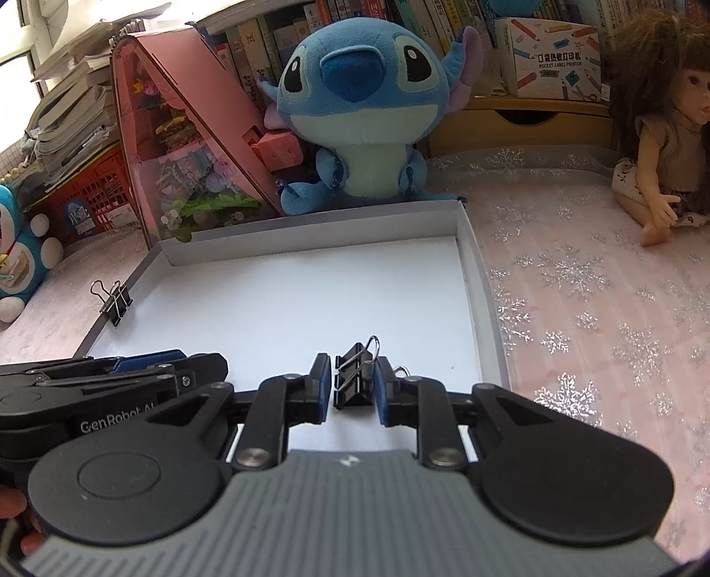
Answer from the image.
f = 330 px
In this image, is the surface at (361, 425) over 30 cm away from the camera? nope
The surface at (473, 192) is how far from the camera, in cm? I'd say 29.9 cm.
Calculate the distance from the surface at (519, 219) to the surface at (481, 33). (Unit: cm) The distance is about 23.7 cm.
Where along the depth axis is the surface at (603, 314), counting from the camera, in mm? Maybe 172 mm.
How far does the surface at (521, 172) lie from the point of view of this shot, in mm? 296 mm, roughly.
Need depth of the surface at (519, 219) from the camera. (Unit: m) That's 0.259 m.
